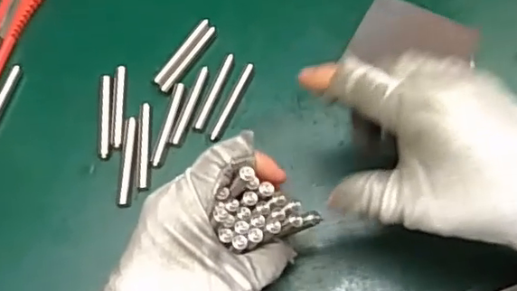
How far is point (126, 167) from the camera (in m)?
0.366
